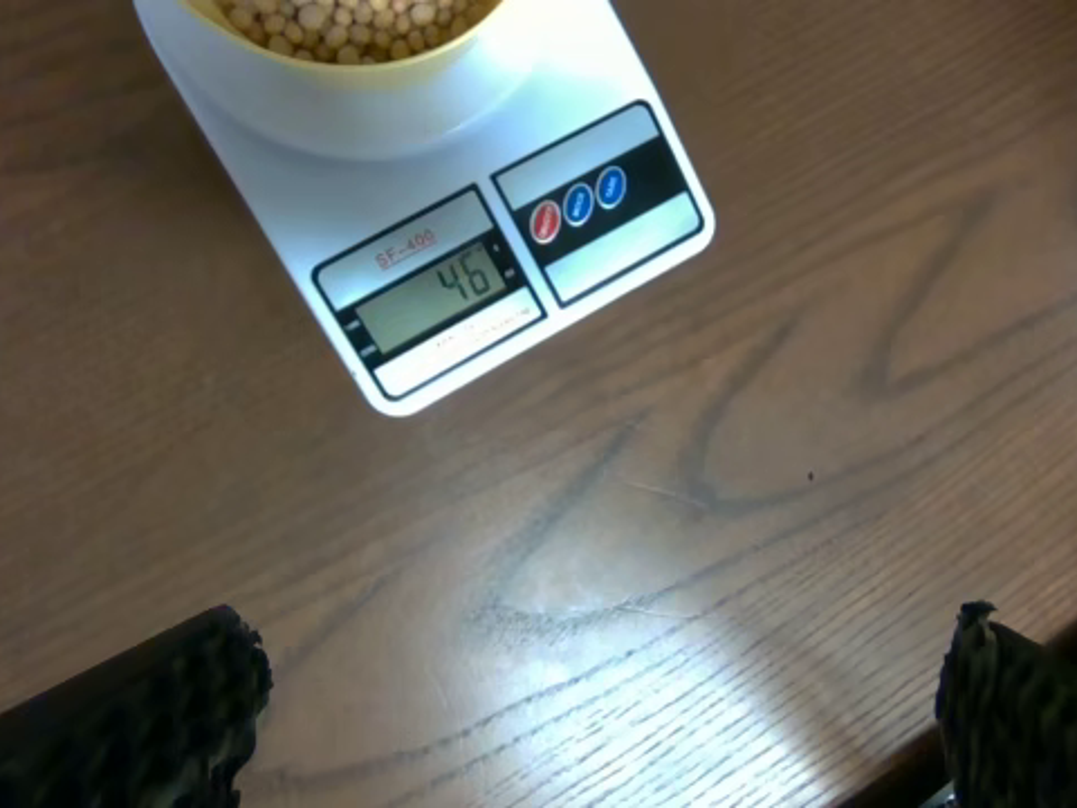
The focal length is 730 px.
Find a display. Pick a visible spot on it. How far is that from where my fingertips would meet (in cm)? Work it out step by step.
Where the fingertips would meet: at (602, 662), depth ≈ 9.5 cm
Display: at (461, 281), depth ≈ 27.1 cm
Forward = object depth − fingertip depth = 27.1 − 9.5 = 17.6 cm
Right of the fingertips ≈ -5.4 cm
Down from the fingertips ≈ -7.9 cm
Distance = √(forward² + right² + down²) = √(17.6² + (-5.4)² + (-7.9)²) = 20.0 cm
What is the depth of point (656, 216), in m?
0.28
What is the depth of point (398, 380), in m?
0.27
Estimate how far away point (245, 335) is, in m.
0.27
